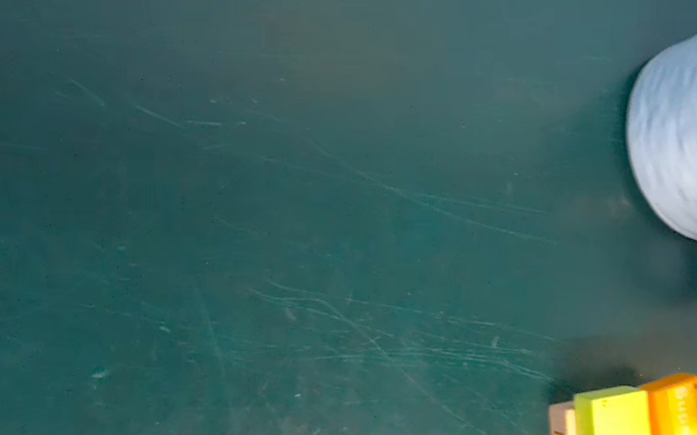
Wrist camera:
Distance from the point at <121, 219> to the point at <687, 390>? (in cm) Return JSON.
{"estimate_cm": 24.1}
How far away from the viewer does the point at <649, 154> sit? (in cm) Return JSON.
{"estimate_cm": 24.8}
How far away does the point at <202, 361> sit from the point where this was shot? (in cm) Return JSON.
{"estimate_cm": 21.6}
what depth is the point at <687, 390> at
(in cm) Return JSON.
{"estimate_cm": 22.8}
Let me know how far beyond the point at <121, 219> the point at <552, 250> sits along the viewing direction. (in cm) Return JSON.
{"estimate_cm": 3.5}
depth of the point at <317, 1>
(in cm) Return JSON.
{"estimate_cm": 23.9}
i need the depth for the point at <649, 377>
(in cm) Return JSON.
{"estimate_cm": 25.6}
